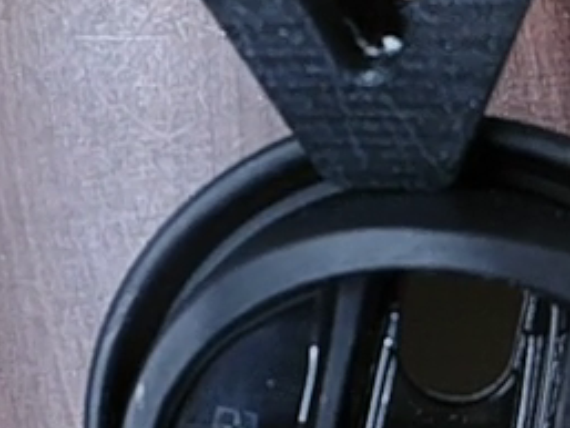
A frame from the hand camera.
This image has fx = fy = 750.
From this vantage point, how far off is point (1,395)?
8.6 in.
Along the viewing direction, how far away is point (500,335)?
2.9 in.
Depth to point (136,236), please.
8.2 in.
